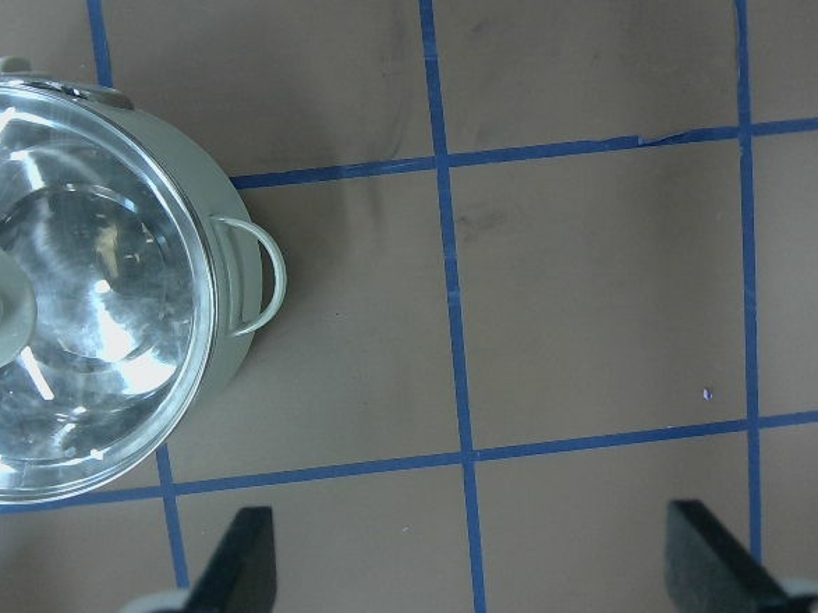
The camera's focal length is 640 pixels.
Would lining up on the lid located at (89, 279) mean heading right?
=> No.
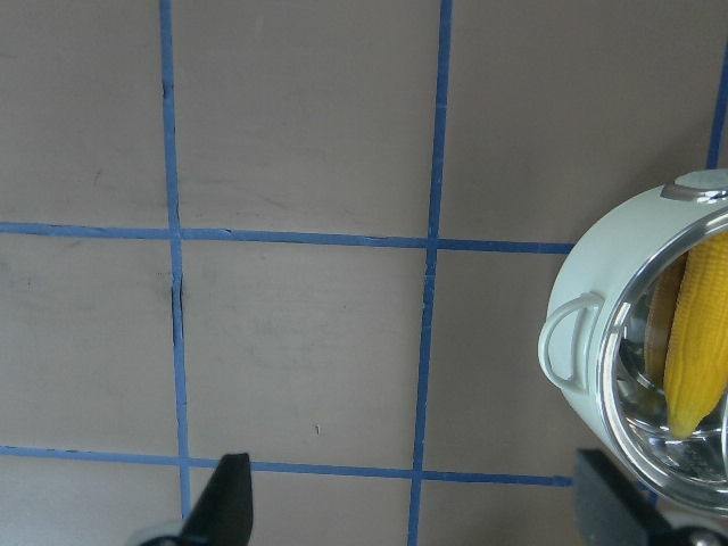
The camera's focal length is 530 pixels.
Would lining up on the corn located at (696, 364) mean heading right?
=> Yes.
